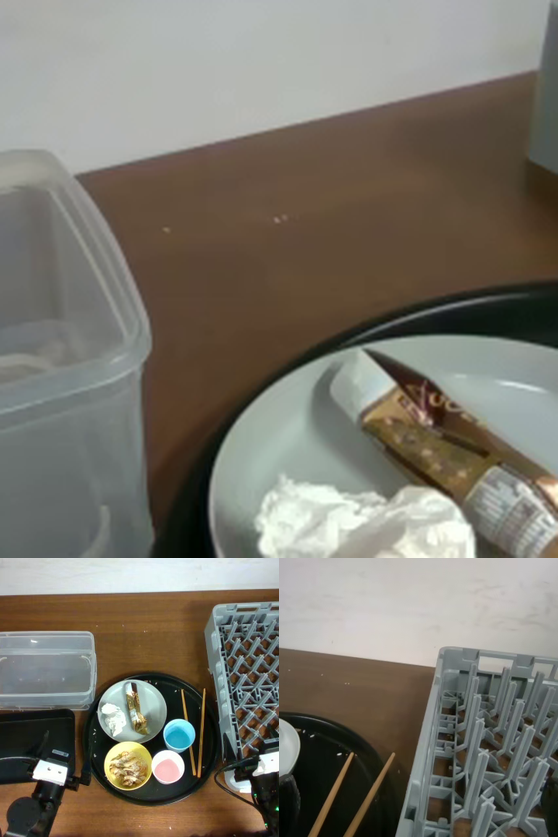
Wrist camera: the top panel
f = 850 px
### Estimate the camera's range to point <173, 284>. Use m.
0.486 m from the camera.

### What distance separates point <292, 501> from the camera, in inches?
11.2 in or so.

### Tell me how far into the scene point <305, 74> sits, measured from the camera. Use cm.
Roughly 67.2 cm from the viewpoint.

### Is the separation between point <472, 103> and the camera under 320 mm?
No.

